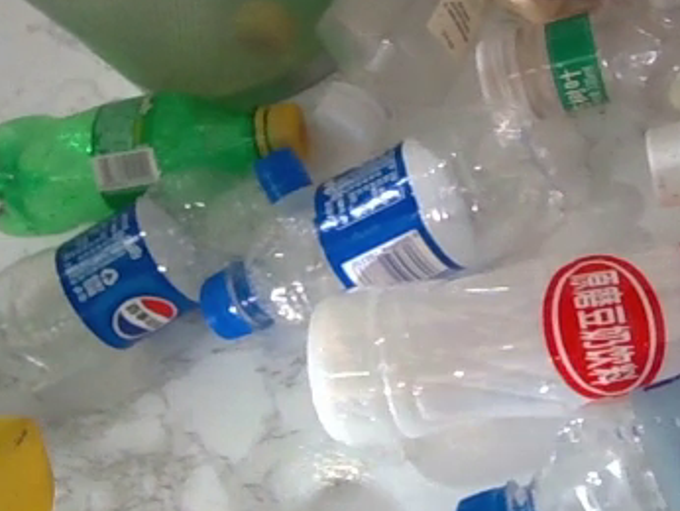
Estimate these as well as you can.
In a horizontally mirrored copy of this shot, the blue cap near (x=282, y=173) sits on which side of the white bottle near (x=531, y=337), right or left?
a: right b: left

a

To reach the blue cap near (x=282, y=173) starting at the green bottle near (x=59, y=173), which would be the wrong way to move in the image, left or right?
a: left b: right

a

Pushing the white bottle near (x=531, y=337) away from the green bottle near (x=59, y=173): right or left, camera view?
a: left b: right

b

